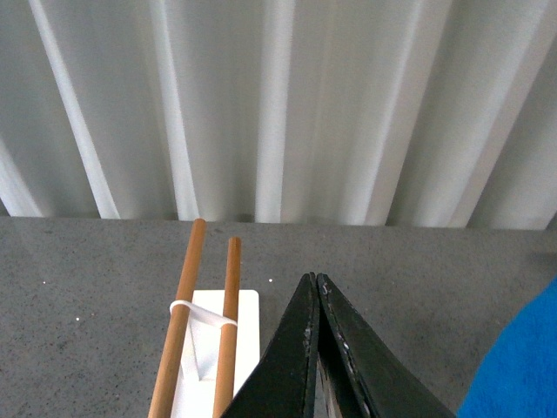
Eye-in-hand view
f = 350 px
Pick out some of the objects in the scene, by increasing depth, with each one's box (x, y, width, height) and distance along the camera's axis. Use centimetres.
brown wooden stick: [148, 219, 57, 199], 24.0 cm
brown wooden stick: [212, 237, 29, 181], 27.0 cm
white rectangular board: [171, 290, 89, 128], 37.3 cm
white curtain: [0, 0, 557, 229], 52.4 cm

